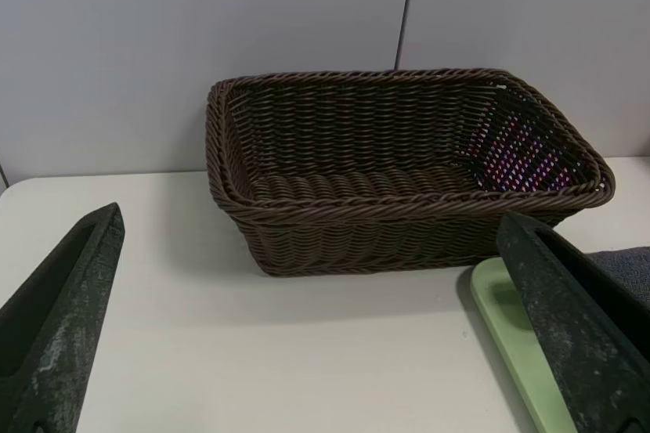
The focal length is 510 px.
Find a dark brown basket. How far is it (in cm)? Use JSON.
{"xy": [373, 165], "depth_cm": 51.9}
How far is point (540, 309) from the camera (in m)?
0.104
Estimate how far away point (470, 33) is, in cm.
46.4
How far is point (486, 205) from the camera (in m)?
0.339
